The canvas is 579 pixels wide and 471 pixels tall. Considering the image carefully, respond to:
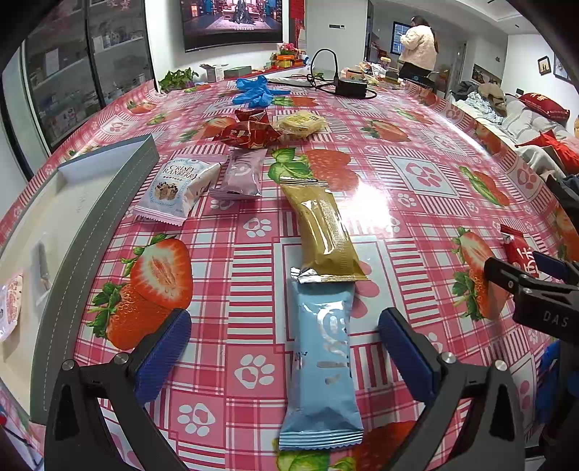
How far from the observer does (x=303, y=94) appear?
1.286ft

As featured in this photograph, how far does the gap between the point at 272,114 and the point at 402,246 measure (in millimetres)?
272

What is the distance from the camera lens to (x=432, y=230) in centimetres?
15.2

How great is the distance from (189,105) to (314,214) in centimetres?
42.6

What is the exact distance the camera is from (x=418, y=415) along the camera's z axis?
2.94 inches

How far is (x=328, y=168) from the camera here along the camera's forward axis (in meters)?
0.198

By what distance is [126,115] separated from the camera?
0.357 meters

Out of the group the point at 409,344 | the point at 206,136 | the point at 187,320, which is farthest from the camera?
the point at 206,136

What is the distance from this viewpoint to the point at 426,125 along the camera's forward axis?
31.7cm

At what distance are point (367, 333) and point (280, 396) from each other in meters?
0.056

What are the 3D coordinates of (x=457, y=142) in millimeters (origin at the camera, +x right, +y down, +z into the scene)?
(320, -192, 282)

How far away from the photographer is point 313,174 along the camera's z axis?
0.627ft

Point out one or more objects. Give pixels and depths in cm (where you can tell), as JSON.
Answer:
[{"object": "white Crispy Cranberry packet", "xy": [177, 188], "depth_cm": 15.3}, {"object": "person", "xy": [420, 47]}, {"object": "pink packet", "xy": [242, 174], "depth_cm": 16.6}, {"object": "potted plant", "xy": [177, 78], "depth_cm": 136.4}, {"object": "light blue snack packet", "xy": [322, 362], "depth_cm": 8.6}, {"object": "sofa", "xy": [525, 120]}]

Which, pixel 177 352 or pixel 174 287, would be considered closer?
pixel 177 352

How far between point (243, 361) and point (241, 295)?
0.038 m

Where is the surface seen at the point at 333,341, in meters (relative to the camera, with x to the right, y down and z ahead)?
(0.022, 0.042, 0.092)

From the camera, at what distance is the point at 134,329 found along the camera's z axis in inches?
4.11

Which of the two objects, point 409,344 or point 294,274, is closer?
point 409,344
